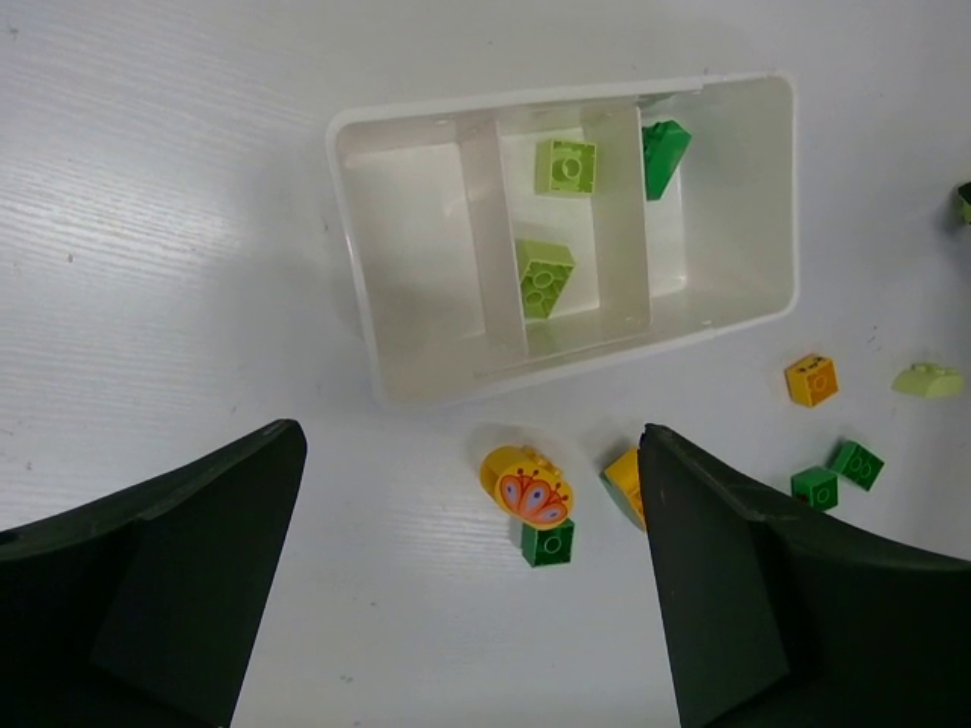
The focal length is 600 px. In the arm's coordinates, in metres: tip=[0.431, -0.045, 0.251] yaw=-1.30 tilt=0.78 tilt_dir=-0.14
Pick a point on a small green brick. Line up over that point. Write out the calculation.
Small green brick: pixel (543, 546)
Going straight down, the gripper lands at: (336, 332)
Gap right in the image ≈ 0.138 m
Gap up in the image ≈ -0.159 m
Image right, in the arm's axes = (cos(yaw), sin(yaw)) = (cos(-1.30), sin(-1.30)) = (0.267, -0.964)
Image up, in the arm's axes = (-sin(yaw), cos(yaw)) = (0.964, 0.267)
Move = gap right × image right + gap up × image up = 0.138 × (0.267, -0.964) + (-0.159) × (0.964, 0.267) = (-0.116, -0.175) m
New position = tip + move = (0.431, -0.045) + (-0.116, -0.175) = (0.315, -0.220) m
Length of the move = √((-0.116)² + (-0.175)²) = 0.210 m
Lined up before moving (within 0.02 m)? 0.210 ≥ 0.02, so no
